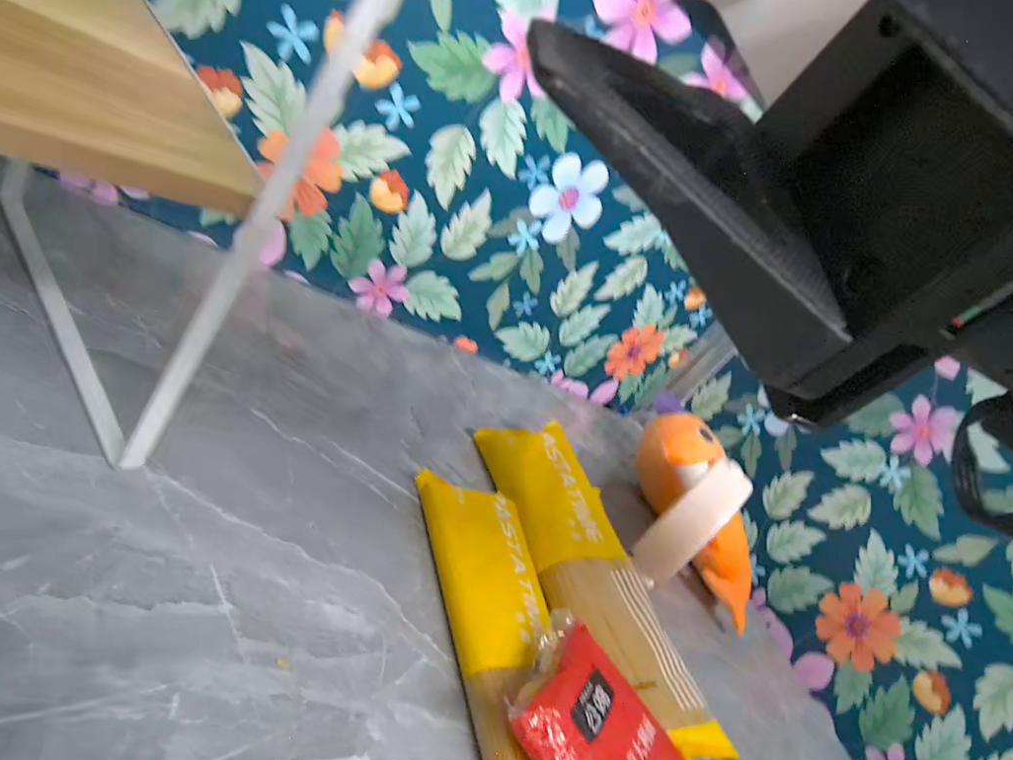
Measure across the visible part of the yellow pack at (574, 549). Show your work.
True size: about 27.3 cm
Edge pixels: (510, 430), (683, 753)
Apparent size = sqrt((683 - 510)^2 + (753 - 430)^2) = 366 px
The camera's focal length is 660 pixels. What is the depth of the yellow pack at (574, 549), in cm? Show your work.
Distance = focal length * true size / apparent size = 660 * 27.3 / 366 = 49.2 cm
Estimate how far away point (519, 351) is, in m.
0.800
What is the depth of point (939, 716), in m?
0.688
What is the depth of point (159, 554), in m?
0.322
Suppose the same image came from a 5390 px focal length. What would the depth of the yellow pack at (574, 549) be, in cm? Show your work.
Distance = focal length * true size / apparent size = 5390 * 27.3 / 366 = 402.0 cm
